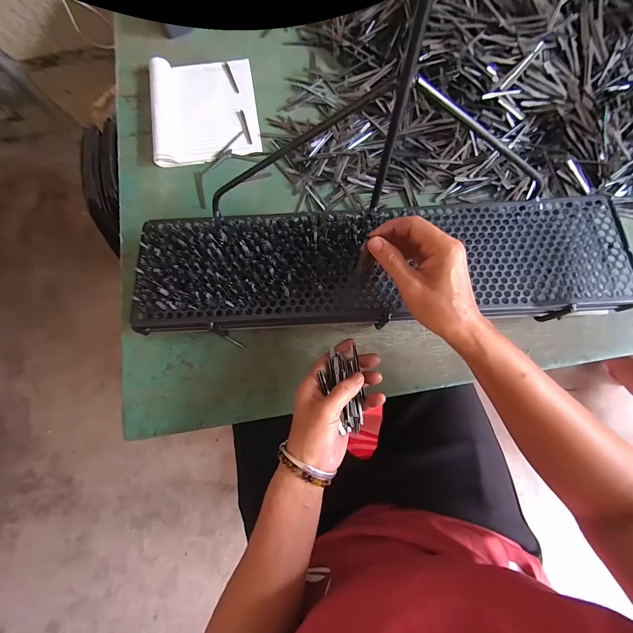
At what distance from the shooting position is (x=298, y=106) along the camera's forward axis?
49.4 cm

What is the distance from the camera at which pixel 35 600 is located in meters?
0.87

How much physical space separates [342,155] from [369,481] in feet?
1.62

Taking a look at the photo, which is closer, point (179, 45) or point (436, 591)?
point (436, 591)

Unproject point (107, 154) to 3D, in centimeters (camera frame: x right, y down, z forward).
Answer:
(-34.1, -26.4, 47.0)

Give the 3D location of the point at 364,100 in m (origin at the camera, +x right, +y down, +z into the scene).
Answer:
(0.039, -0.178, 0.237)

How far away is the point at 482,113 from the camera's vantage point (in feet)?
1.46

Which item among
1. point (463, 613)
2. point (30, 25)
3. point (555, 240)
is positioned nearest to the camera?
point (463, 613)

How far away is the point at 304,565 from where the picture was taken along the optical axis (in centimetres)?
27.9

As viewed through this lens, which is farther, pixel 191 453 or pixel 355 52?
pixel 191 453

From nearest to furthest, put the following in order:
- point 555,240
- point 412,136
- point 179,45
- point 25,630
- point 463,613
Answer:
point 463,613, point 555,240, point 412,136, point 179,45, point 25,630

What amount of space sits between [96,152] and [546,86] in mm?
707

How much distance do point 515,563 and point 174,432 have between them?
42.2 cm

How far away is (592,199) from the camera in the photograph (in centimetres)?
37.7

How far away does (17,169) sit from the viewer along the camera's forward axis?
117.6 centimetres

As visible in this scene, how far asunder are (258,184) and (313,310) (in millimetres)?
251

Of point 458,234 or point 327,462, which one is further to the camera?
point 458,234

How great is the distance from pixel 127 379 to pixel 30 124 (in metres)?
1.26

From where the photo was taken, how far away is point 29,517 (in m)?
0.93

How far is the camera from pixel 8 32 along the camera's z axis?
0.82 m

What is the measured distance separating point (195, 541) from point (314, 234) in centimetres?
105.2

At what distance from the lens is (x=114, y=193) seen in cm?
45.8

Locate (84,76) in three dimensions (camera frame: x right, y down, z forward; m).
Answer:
(-0.764, -0.793, 0.950)
